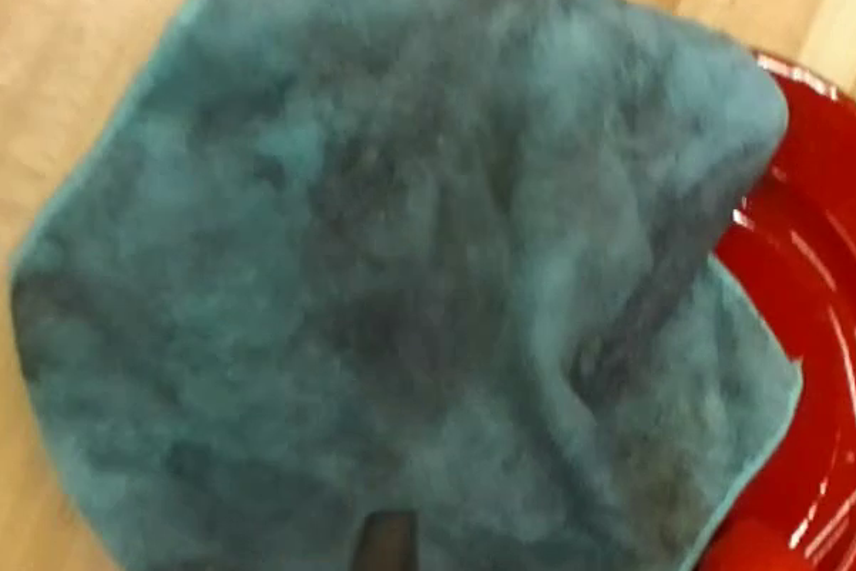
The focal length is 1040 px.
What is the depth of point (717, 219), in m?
0.35
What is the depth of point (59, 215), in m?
0.30
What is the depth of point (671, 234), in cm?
34.1
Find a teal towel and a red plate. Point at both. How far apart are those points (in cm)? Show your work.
Teal towel: pixel (376, 299), depth ≈ 31.3 cm
Red plate: pixel (838, 249), depth ≈ 38.7 cm
Offset across the image ≈ 16.4 cm
Depth offset = 38.7 − 31.3 = 7.4 cm
Distance = √(offset across the image² + depth offset²) = √(16.4² + 7.4²) = 18.0 cm
